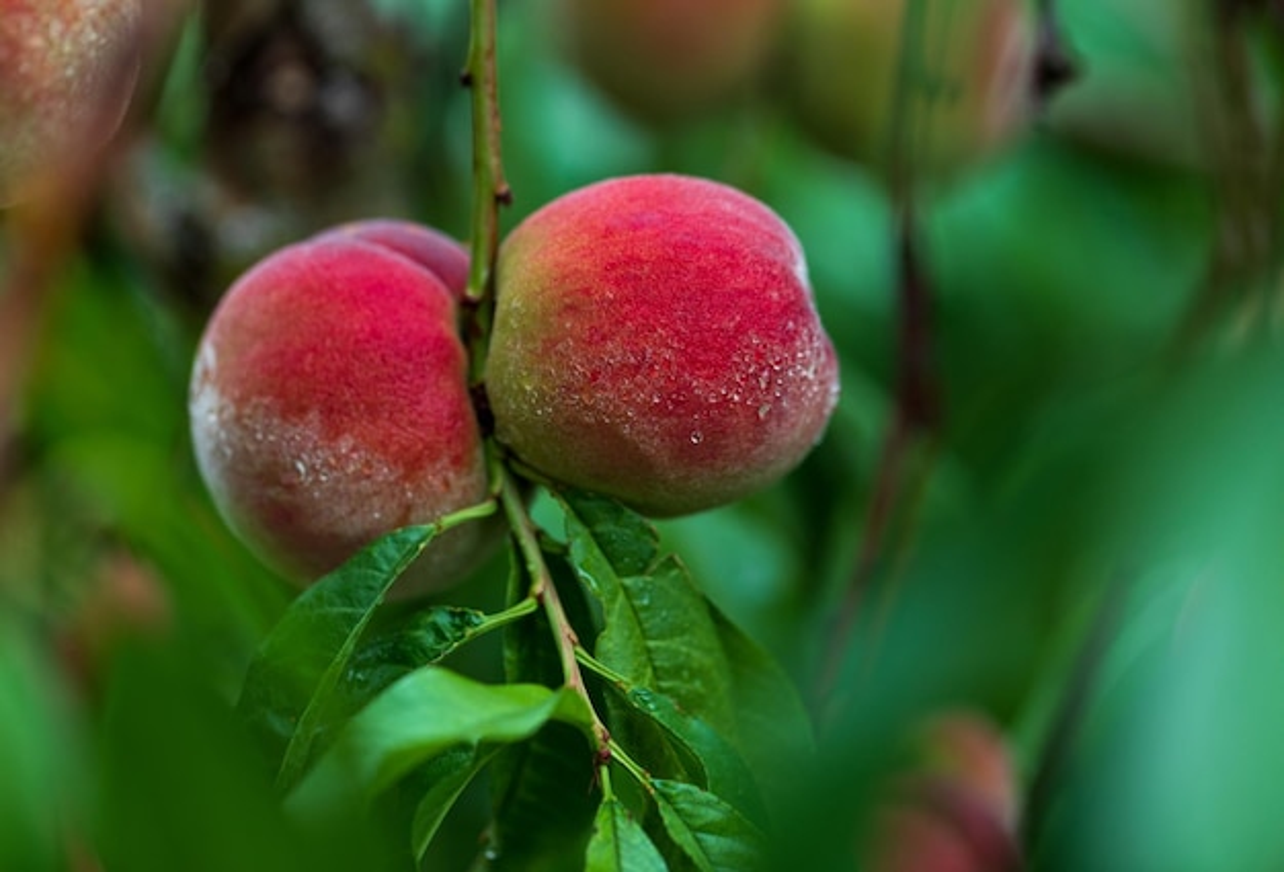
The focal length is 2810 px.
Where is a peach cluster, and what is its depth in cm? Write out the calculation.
Location: (573, 372)
Edge pixels: (197, 427), (813, 316)
Apparent size = √((813 - 197)² + (427 - 316)²) = 626 px
True size ≈ 11.7 cm
Distance from the camera = focal length · true size / apparent size = 2810 · 11.7 / 626 = 52.5 cm
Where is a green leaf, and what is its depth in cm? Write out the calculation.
Location: (427, 731)
Edge pixels: (288, 801), (567, 690)
Apparent size = √((567 - 288)² + (801 - 690)²) = 300 px
True size ≈ 4.5 cm
Distance from the camera = focal length · true size / apparent size = 2810 · 4.5 / 300 = 42.1 cm
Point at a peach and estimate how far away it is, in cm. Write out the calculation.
Location: (343, 403)
Edge pixels: (343, 230), (343, 559)
Apparent size = 559 - 230 = 329 px
True size ≈ 6.2 cm
Distance from the camera = focal length · true size / apparent size = 2810 · 6.2 / 329 = 53.0 cm
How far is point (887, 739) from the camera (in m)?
0.384
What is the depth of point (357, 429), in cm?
52.4
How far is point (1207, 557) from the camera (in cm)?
38.9
